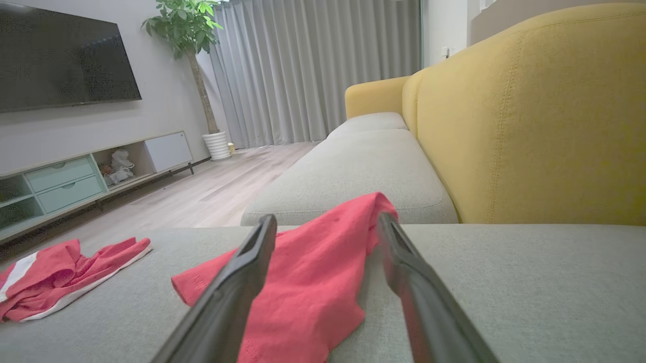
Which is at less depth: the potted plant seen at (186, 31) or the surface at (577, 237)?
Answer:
Looks like the surface at (577, 237).
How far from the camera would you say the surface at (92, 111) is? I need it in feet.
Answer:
About 7.1 feet.
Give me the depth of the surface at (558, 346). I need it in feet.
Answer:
That's 0.6 feet.
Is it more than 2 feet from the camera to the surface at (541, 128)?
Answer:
Nope.
